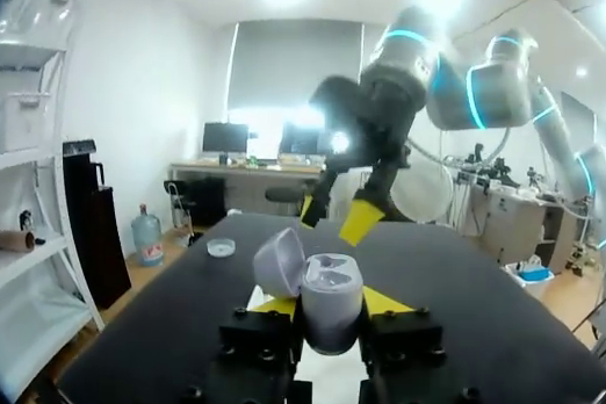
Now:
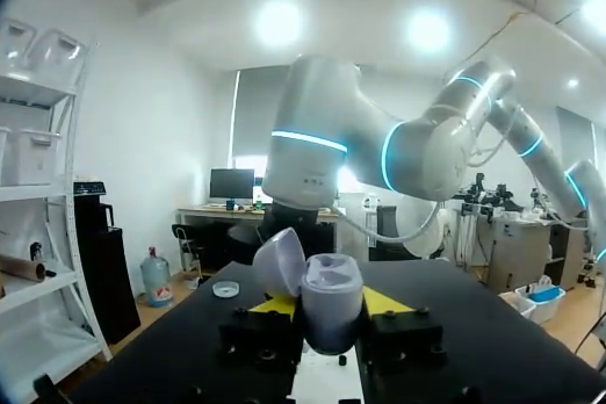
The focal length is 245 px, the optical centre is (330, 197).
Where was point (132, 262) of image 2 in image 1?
[123, 222]
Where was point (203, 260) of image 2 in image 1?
[195, 216]
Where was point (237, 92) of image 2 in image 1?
[235, 44]
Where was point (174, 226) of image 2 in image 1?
[166, 183]
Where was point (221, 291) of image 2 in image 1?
[215, 250]
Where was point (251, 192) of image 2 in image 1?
[245, 145]
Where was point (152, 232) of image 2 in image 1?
[143, 188]
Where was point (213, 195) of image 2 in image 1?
[205, 149]
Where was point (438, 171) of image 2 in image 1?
moved
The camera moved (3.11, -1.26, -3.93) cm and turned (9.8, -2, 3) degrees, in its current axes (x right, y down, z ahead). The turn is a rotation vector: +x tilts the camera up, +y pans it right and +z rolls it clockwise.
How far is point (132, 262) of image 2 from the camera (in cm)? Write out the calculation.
In image 1: (123, 222)
Lens distortion: too large to triangulate
Estimated depth ~ 148.8 cm
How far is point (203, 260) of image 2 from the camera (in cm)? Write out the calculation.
In image 1: (195, 216)
Lens distortion: too large to triangulate
Estimated depth ~ 216.3 cm
